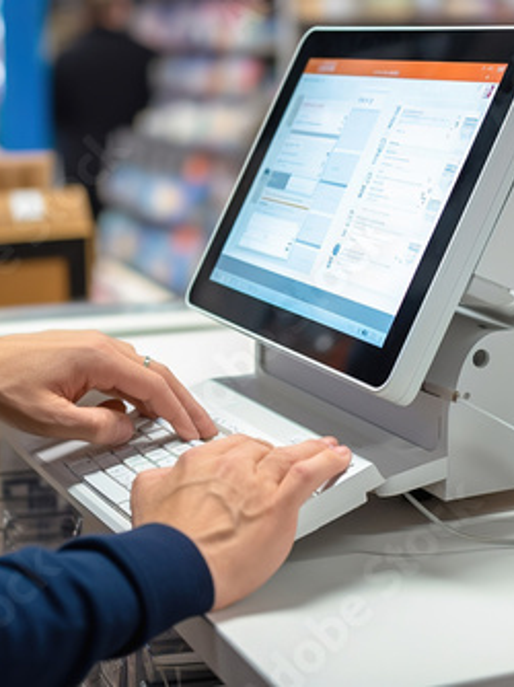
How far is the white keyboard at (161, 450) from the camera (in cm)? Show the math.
Opposite edges: (34, 454), (375, 467)
Actual size ≈ 30.8 cm
Apparent size = √((375 − 34)² + (467 − 454)²) = 341 px
Focal length ≈ 1260 px
Depth = focal length × actual size / apparent size = 1260 × 30.8 / 341 = 113.8 cm
